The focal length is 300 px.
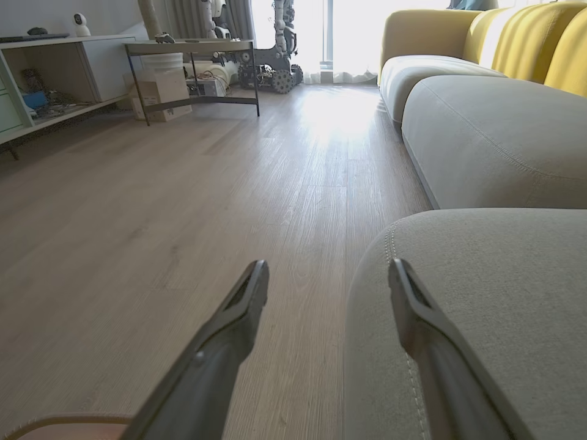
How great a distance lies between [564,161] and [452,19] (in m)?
2.293

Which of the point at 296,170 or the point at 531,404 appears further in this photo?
the point at 296,170

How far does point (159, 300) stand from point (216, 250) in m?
0.206

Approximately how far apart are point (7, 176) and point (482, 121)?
1.922 m

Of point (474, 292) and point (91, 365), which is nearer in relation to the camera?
point (474, 292)

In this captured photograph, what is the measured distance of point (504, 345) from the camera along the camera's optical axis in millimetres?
208

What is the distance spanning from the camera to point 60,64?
71.99 inches

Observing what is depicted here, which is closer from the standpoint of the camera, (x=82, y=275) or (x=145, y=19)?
(x=82, y=275)

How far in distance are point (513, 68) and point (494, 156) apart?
1.270 m

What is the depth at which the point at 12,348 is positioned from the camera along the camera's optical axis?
2.201ft

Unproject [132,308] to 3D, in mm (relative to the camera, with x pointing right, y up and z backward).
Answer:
(-367, -205, -740)

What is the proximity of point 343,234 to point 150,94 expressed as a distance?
1.789m

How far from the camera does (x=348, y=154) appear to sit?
1525mm

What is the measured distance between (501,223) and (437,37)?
2.537 meters

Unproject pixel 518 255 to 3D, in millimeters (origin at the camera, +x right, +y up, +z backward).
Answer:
(220, -35, -277)

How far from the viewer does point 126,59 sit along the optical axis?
2.062 meters

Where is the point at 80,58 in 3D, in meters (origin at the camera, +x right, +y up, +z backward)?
(-1.182, 0.901, -1.786)

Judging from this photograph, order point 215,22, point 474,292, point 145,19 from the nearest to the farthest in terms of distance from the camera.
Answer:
1. point 474,292
2. point 145,19
3. point 215,22

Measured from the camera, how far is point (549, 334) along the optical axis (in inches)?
8.07

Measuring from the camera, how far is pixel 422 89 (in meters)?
1.200

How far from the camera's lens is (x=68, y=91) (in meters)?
1.905

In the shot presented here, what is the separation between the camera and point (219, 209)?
111.2 cm

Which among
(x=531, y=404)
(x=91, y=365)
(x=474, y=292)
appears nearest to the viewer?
(x=531, y=404)
